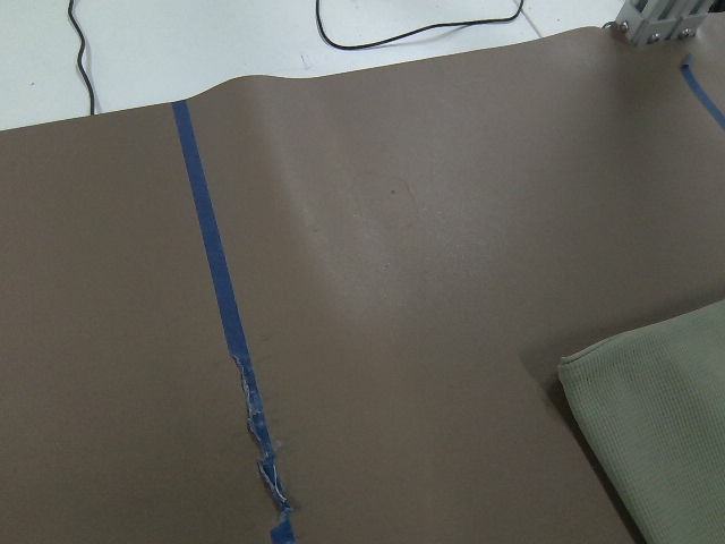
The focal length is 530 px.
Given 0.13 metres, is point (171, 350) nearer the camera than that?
no
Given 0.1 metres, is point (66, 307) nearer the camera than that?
no
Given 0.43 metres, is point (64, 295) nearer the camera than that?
yes
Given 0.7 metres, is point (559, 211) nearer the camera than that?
yes
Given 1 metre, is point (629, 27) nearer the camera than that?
yes
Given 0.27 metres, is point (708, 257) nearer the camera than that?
no
